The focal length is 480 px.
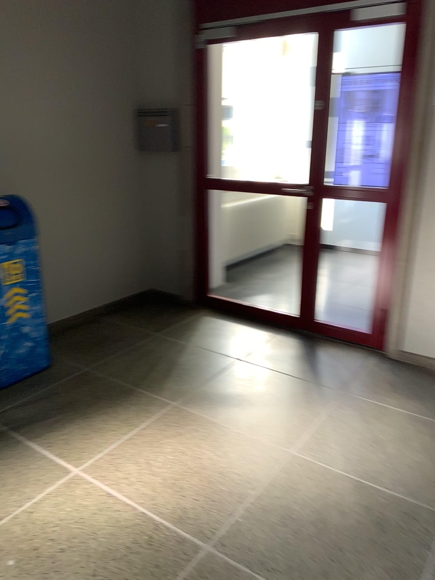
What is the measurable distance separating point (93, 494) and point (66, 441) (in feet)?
1.36

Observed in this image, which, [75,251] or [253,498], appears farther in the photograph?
[75,251]

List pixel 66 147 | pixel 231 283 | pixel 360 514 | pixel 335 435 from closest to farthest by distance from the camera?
pixel 360 514, pixel 335 435, pixel 66 147, pixel 231 283

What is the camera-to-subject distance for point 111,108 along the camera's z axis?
12.3 feet

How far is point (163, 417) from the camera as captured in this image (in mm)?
2561

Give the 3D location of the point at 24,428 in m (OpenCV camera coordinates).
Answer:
(-0.98, 0.71, 2.45)

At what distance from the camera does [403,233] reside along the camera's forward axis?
3018 millimetres

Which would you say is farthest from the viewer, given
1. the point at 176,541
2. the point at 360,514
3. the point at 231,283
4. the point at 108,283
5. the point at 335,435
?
the point at 231,283

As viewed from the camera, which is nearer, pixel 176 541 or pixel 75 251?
pixel 176 541

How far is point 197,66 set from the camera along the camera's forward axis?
3664 millimetres

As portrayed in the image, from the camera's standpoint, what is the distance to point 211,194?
416 cm

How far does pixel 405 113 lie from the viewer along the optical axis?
2.87 metres

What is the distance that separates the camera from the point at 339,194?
3311 mm

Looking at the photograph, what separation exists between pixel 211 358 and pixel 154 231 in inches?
59.4

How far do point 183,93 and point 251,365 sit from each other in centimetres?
218

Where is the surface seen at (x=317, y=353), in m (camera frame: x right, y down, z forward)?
(0.68, 0.45, 3.33)

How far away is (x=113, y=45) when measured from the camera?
3.64 m

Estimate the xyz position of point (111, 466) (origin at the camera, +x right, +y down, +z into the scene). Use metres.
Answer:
(-0.48, 0.80, 2.18)

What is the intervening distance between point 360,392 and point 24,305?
80.0 inches

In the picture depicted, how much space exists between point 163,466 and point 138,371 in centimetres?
95

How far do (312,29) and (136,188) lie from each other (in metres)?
1.84

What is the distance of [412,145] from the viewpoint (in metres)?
2.88

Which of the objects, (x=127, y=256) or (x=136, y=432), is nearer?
(x=136, y=432)
